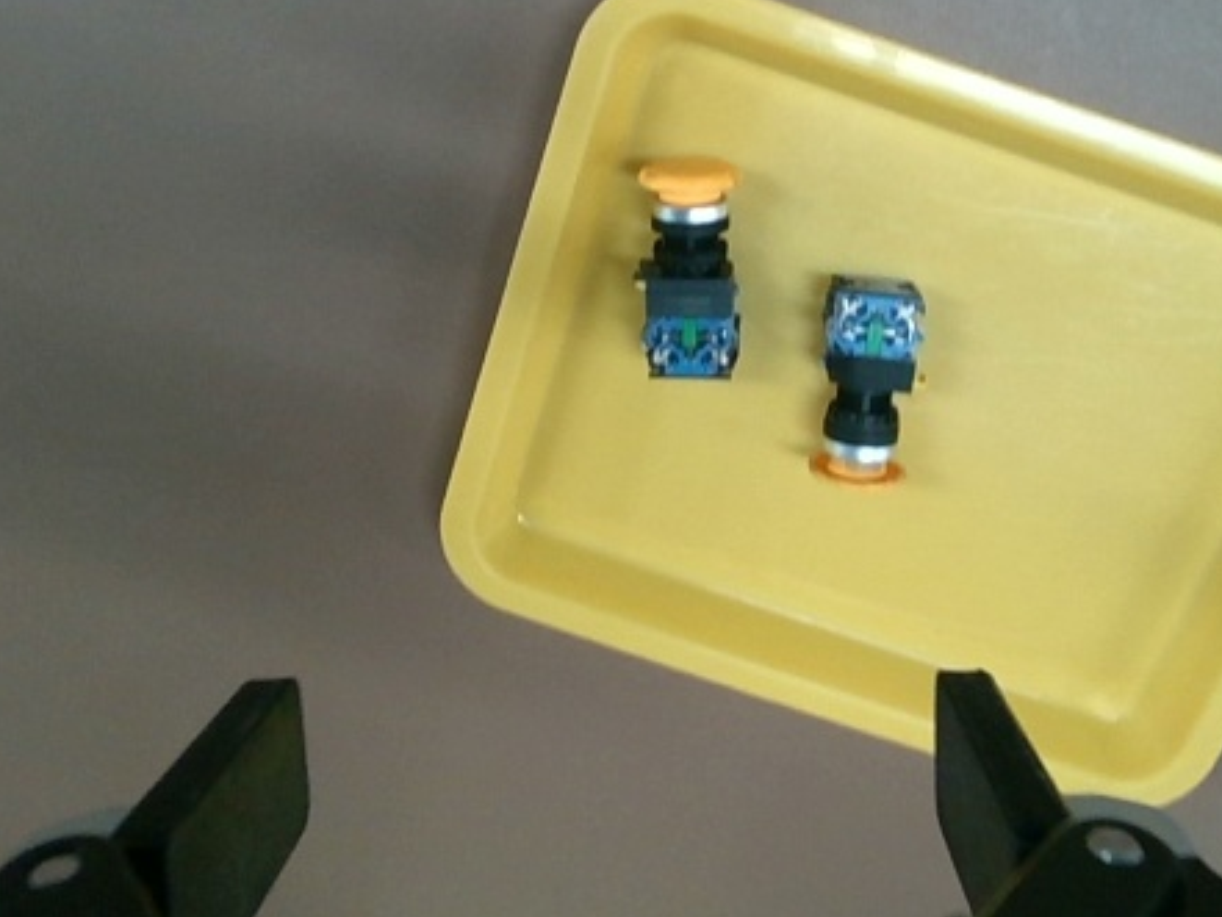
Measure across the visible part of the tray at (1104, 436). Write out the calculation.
Real size ≈ 26.2 cm
Edge pixels: (831, 718), (1046, 98)
Size in pixels = sqrt((1046 - 831)^2 + (718 - 98)^2) = 656 px
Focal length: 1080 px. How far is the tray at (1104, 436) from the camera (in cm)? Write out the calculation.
Distance = focal length * real size / size in pixels = 1080 * 26.2 / 656 = 43.1 cm
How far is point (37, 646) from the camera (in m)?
0.498
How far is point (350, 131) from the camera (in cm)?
42.5
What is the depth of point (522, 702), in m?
0.484
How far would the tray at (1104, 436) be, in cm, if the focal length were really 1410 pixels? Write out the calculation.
Distance = focal length * real size / size in pixels = 1410 * 26.2 / 656 = 56.3 cm
